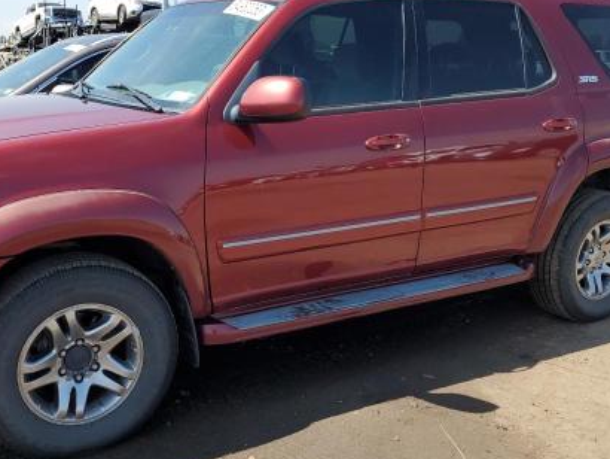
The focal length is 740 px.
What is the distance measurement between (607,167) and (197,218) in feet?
8.81

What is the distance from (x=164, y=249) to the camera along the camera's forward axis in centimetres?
303

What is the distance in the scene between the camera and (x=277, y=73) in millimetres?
3398

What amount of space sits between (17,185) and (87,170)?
27 cm

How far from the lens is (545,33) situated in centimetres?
437

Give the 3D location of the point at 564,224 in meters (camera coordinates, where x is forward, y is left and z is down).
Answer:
(4.55, -1.53, -0.03)

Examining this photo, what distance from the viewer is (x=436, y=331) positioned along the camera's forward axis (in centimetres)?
452

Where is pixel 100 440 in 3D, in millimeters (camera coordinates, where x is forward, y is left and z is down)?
(3039, 845, 869)

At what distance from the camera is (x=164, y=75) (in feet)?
11.8

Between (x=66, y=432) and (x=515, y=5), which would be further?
(x=515, y=5)

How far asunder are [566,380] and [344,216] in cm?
147

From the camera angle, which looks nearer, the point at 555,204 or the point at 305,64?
the point at 305,64

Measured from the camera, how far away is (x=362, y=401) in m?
3.59

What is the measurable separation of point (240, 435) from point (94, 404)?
25.3 inches

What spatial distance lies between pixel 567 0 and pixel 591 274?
1.67m

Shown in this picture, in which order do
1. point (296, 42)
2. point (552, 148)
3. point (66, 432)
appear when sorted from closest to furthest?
point (66, 432) < point (296, 42) < point (552, 148)

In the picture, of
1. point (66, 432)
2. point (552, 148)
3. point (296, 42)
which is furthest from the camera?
point (552, 148)

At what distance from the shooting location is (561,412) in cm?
359

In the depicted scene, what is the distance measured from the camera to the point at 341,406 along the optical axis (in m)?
3.53

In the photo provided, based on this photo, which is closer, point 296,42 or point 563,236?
point 296,42

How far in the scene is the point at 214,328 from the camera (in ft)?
10.6

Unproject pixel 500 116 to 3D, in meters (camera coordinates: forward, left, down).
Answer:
(4.04, -1.04, -0.60)

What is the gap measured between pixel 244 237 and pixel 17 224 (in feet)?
3.24
